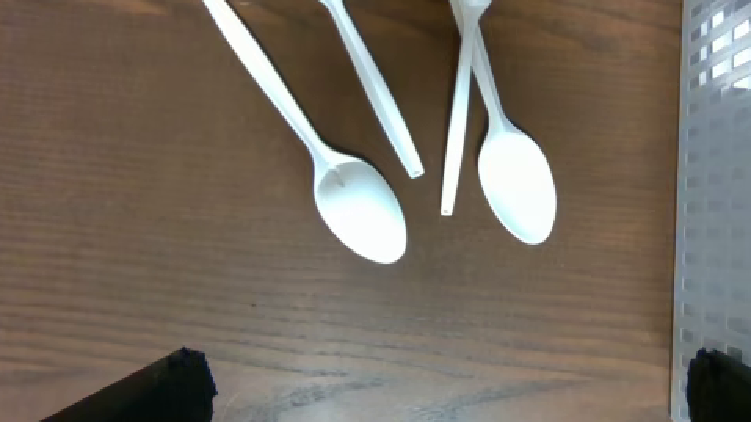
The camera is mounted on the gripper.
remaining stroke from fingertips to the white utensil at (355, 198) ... 159 mm
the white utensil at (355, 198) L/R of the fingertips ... left
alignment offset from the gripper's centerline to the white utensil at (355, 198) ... left by 44 mm / down by 40 mm
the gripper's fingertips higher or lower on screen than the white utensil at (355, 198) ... lower
